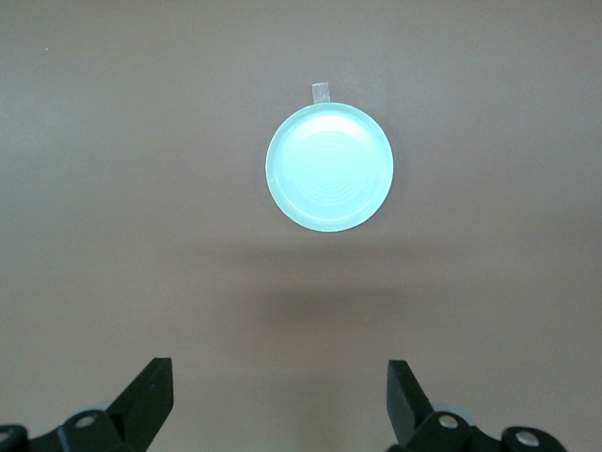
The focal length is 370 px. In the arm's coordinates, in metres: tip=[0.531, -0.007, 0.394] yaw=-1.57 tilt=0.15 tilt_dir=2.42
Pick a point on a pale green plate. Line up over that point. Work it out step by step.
Pale green plate: pixel (330, 168)
Where the gripper would land: (323, 218)
Offset right in the image ≈ 0.011 m
Offset up in the image ≈ 0.075 m
Image right, in the arm's axes = (cos(yaw), sin(yaw)) = (cos(-1.57), sin(-1.57)) = (0.001, -1.000)
Image up, in the arm's axes = (-sin(yaw), cos(yaw)) = (1.000, 0.001)
Move = offset right · image right + offset up · image up = 0.011 · (0.001, -1.000) + 0.075 · (1.000, 0.001) = (0.075, -0.011) m
Target = tip + move = (0.531, -0.007) + (0.075, -0.011) = (0.606, -0.018) m
Length of the move = √(0.075² + (-0.011)²) = 0.076 m
Lined up before the move (within 0.02 m)? 0.076 ≥ 0.02, so no
